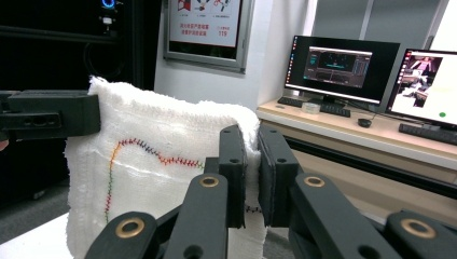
closest to cam between the monitor near [338, 67] and the cloth?
the cloth
If I'm looking through this camera, how far away is the keyboard near [442, 136]?
approximately 110.9 cm
Tell me if the monitor near [338, 67] is wider than 70 cm.
no
